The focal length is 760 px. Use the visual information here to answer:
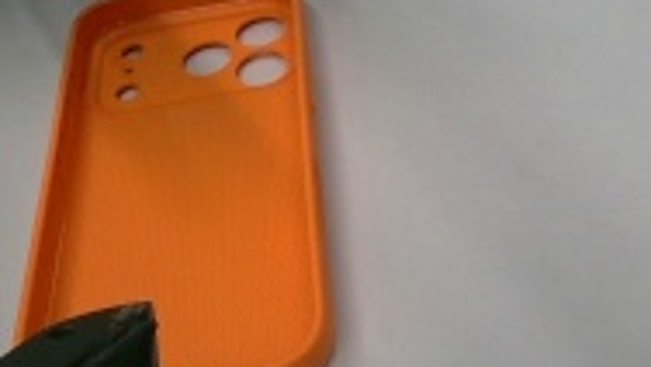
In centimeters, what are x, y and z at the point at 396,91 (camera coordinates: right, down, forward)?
(2.3, -2.8, 24.0)

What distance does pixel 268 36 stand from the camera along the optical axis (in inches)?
10.72

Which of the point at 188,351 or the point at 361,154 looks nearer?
the point at 188,351

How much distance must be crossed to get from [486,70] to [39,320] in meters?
0.146

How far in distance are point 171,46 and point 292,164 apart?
0.076 meters

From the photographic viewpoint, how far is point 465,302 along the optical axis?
0.182 metres

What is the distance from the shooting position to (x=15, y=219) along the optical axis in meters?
0.236

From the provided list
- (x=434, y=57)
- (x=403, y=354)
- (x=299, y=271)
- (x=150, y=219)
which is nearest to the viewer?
(x=403, y=354)

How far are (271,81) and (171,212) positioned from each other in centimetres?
5.8

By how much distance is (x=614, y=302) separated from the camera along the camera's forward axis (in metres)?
0.173

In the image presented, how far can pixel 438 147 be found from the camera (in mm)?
220

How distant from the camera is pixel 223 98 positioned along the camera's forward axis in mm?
251

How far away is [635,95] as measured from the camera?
0.218 meters

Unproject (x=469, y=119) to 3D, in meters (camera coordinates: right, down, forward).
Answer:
(0.043, -0.019, 0.225)

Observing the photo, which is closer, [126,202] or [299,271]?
[299,271]

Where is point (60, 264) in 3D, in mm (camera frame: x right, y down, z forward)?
(-71, 23, 218)

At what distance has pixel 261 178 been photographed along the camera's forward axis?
0.733 feet

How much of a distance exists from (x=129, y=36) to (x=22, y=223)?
81 mm

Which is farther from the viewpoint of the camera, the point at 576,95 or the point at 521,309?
the point at 576,95

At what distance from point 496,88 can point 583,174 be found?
0.145ft

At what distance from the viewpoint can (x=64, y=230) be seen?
22.6 centimetres

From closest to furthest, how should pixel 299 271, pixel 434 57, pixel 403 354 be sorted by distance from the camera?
pixel 403 354
pixel 299 271
pixel 434 57
